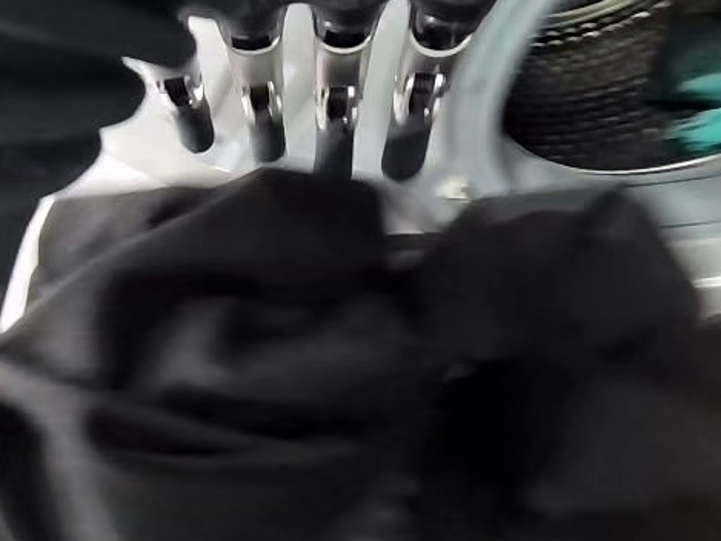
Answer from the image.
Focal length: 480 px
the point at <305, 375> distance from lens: 99 millimetres.
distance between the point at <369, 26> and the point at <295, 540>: 103 millimetres.
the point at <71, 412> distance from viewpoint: 95 millimetres.
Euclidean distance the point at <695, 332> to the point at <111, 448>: 121 millimetres.
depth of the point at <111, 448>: 93 millimetres.
